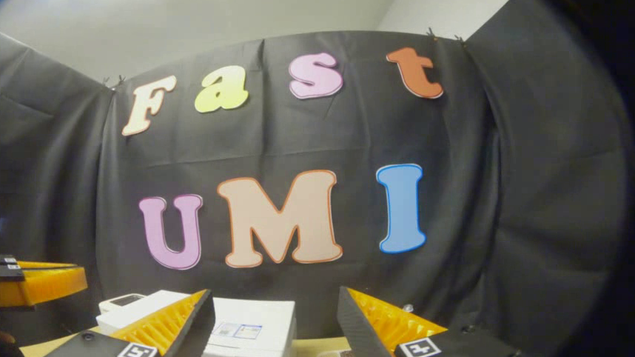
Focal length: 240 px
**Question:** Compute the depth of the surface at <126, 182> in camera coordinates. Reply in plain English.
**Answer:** The range from the camera to the surface at <126, 182> is 722 mm.

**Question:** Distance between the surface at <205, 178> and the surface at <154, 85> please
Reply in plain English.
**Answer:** The actual distance between the surface at <205, 178> and the surface at <154, 85> is close to 664 mm.

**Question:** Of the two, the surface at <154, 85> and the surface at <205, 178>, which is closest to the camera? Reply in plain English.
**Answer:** Of the surface at <154, 85> and the surface at <205, 178>, the shallower in depth is the surface at <205, 178>.

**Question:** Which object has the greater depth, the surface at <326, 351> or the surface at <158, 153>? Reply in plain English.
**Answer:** Of the surface at <326, 351> and the surface at <158, 153>, the camera is farther from the surface at <158, 153>.

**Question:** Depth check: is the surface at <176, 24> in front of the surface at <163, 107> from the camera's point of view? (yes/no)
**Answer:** No.

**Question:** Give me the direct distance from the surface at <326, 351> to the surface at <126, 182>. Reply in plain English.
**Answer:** A straight line from the surface at <326, 351> to the surface at <126, 182> would be 1004 mm long.

